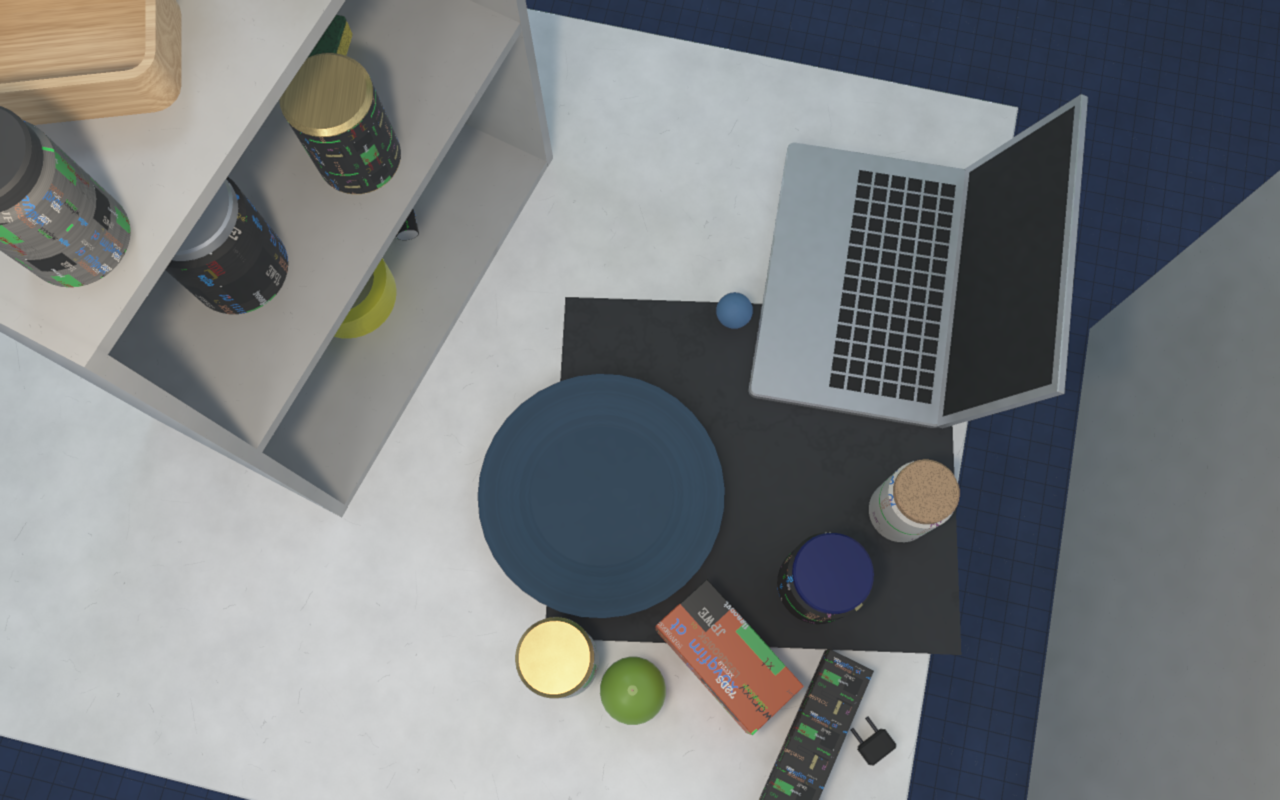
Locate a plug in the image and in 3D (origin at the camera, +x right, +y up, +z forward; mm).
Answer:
(875,744), at (234, -342, 1076)

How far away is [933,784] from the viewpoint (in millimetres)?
1664

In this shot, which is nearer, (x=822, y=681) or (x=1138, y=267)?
(x=822, y=681)

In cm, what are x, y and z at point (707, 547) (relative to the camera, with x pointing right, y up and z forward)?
(7.0, -15.3, 112.4)

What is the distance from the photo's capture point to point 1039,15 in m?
2.020

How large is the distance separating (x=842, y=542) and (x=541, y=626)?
0.968 ft

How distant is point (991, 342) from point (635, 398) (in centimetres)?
37.4

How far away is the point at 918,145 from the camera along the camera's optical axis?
4.160ft

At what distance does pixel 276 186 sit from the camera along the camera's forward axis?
952 millimetres

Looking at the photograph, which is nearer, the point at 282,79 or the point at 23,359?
the point at 282,79

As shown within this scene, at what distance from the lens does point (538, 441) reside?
1.166 meters

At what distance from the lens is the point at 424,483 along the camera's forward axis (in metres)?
1.166

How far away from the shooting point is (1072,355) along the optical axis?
184.5cm

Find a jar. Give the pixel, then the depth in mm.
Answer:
(825, 578), 1020 mm

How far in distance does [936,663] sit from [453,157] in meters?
1.079

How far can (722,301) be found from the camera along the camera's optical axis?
3.874ft

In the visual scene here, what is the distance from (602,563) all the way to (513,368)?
9.38 inches

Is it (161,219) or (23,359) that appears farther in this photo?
(23,359)

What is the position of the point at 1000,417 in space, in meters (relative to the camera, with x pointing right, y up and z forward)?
(0.604, -0.029, 1.817)
